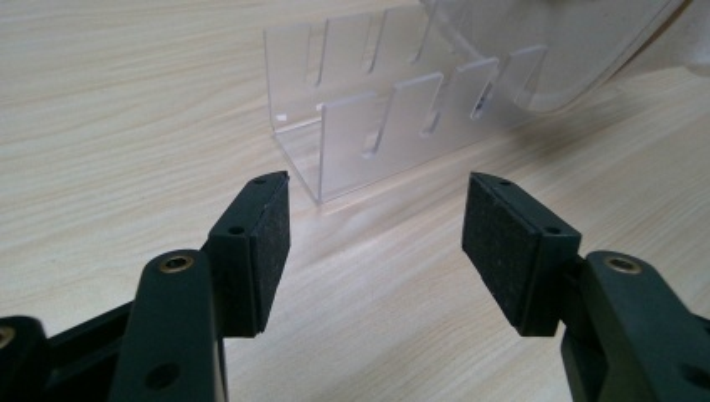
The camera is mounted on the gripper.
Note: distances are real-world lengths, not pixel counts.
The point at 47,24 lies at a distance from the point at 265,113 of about 8 in.
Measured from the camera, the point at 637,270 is 3 in away.
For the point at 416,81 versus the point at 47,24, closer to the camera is the point at 416,81.
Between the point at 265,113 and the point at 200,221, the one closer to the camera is the point at 200,221.
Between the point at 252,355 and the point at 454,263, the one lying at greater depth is the point at 454,263.
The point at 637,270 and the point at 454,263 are 5 in apart.
